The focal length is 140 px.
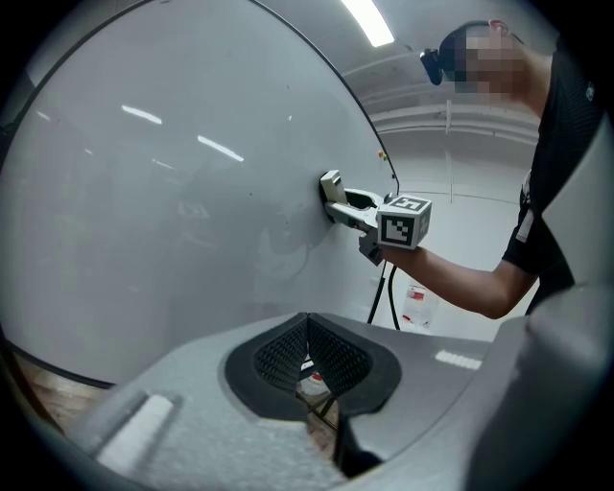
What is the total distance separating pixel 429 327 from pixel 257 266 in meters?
1.416

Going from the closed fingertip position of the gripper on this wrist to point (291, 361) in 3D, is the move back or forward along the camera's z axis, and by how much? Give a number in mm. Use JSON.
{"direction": "back", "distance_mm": 29}

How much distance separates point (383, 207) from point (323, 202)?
14.1 cm

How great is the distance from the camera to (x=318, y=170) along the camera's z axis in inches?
11.93

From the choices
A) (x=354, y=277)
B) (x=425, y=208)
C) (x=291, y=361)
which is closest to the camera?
(x=291, y=361)

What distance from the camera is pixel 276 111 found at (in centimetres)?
21.1

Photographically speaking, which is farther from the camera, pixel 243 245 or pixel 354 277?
pixel 354 277

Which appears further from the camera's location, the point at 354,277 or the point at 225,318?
the point at 354,277

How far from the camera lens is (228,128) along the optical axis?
0.166 m

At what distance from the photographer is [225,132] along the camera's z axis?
0.544ft

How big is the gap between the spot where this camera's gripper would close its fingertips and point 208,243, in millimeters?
169

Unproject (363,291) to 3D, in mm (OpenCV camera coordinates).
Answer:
(232, 198, 566)

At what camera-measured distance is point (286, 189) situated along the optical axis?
254 mm

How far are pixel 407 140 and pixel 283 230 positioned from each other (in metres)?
2.413

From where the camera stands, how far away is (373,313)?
0.709m

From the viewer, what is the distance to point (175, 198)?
140mm

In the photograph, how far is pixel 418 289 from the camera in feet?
3.205

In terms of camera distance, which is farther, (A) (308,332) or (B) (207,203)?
(B) (207,203)

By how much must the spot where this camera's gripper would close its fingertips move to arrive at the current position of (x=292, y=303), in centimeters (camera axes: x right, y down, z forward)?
(-4.1, 7.6, 18.8)

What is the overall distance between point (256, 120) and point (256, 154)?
0.213ft

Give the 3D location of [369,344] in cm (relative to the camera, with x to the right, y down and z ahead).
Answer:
(3.2, 5.3, 6.3)

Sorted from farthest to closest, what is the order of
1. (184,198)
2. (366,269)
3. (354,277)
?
(366,269) > (354,277) > (184,198)

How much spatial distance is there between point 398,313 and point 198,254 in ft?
4.592

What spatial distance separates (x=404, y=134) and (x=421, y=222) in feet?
7.580

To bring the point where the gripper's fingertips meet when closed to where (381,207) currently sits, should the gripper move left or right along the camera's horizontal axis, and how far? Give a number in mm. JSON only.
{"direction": "right", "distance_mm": 119}

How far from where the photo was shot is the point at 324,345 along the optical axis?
0.083 m

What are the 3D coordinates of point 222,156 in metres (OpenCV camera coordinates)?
(-0.122, -0.124, 0.171)
